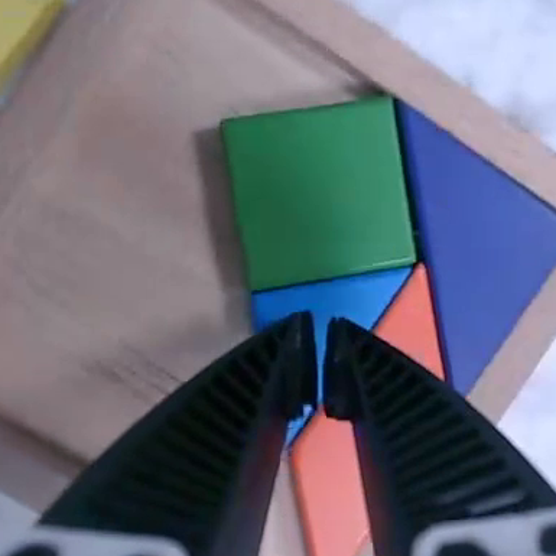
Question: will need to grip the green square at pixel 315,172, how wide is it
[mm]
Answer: 35 mm

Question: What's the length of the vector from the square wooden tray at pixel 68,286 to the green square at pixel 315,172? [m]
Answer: 0.057 m

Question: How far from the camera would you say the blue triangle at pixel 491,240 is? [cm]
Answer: 13.6 cm

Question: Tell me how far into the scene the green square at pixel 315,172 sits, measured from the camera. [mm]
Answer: 133 mm

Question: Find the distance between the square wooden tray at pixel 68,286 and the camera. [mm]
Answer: 137 mm

